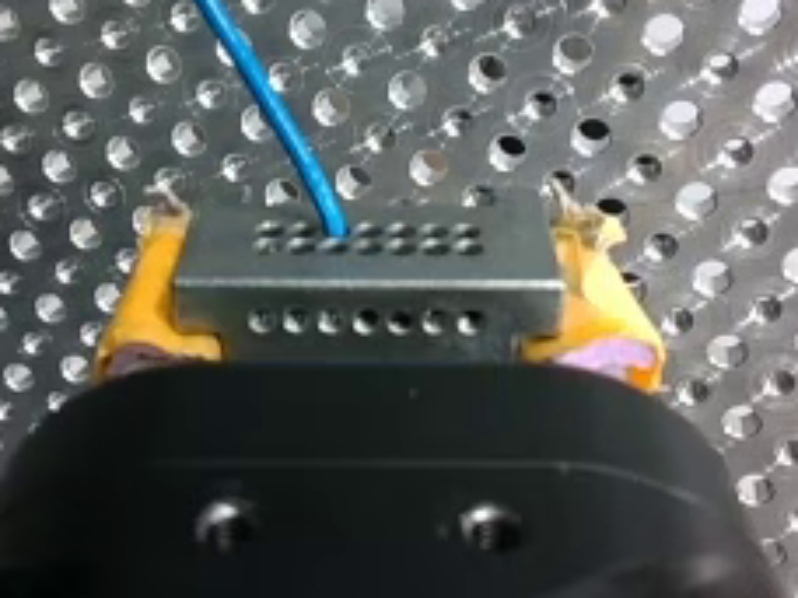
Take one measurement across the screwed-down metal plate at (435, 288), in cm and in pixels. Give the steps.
Actual size ≈ 4.2 cm
Opposite edges: (176, 282), (561, 275)
Size in the image = √((561 - 176)² + (282 - 275)²) = 385 px
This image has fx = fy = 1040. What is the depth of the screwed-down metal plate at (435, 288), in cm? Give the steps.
Depth = focal length × actual size / size in the image = 1040 × 4.2 / 385 = 11.3 cm
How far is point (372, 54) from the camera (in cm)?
25.1
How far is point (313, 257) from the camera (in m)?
0.119
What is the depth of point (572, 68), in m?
0.240
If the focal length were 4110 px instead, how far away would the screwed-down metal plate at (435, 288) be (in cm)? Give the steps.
Depth = focal length × actual size / size in the image = 4110 × 4.2 / 385 = 44.8 cm
